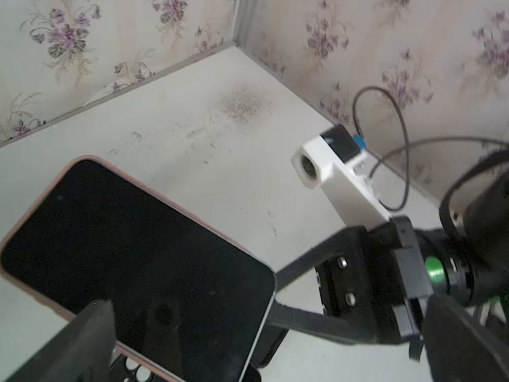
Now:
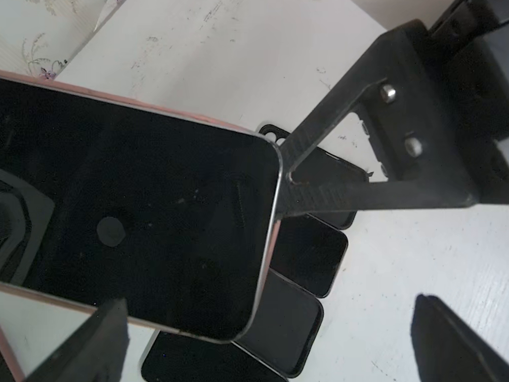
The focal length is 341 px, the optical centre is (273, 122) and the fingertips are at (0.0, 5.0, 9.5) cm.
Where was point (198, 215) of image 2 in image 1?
[219, 307]
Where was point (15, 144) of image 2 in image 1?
[114, 223]
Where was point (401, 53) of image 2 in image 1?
[353, 242]
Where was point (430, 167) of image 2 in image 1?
[357, 314]
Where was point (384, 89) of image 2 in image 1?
[340, 260]
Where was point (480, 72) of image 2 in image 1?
[390, 267]
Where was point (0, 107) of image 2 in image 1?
[114, 196]
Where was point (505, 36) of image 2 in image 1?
[403, 253]
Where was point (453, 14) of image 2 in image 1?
[381, 230]
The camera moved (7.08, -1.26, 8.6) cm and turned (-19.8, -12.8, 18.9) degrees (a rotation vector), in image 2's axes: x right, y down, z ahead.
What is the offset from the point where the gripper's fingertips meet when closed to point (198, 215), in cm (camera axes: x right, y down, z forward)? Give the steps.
Match in image 1: (219, 307)
Lens distortion: small
Without the rotation = (219, 307) rotated by (19.8, 12.8, -18.9) degrees = (335, 171)
Shift in x = 335 − 198 = 137 px
Pixels from centre = 335 − 273 = 62 px
Depth = (focal length × move right − pixels from centre × move ahead) ÷ shift = (341 × 7.08 − 62 × 8.6) ÷ 137 = (2414.28 − 533.2) ÷ 137 = 1881.08 ÷ 137 = 13.7 cm
Right of the camera ≈ -3.0 cm
Down from the camera ≈ 3.5 cm
From the fingertips = (right, down, depth) − fingertips = (-3.0, 3.5, 13.7) − (0.0, 5.0, 9.5) = (-3.0, -1.5, 4.2) cm
Between the fingers? no
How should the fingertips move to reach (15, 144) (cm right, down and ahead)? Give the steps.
Match in image 1: (114, 223)
Lens distortion: small
Without the rotation = (114, 223) rotated by (19.8, 12.8, -18.9) degrees = (222, 130)
Shift in x = 222 − 15 = 207 px
Pixels from centre = 222 − 273 = -51 px
Depth = (focal length × move right − pixels from centre × move ahead) ÷ shift = (341 × 7.08 − (-51) × 8.6) ÷ 207 = (2414.28 − (-438.6)) ÷ 207 = 2852.88 ÷ 207 = 13.8 cm
Right of the camera = (x − centre x) × depth ÷ focal length = (15 − 273) × 13.8 ÷ 341 = -10.4 cm
Down from the camera = (y − centre y) × depth ÷ focal length = (144 − 122) × 13.8 ÷ 341 = 0.9 cm
From the fingertips = (right, down, depth) − fingertips = (-10.4, 0.9, 13.8) − (0.0, 5.0, 9.5) = (-10.4, -4.1, 4.3) cm
Between the fingers? no
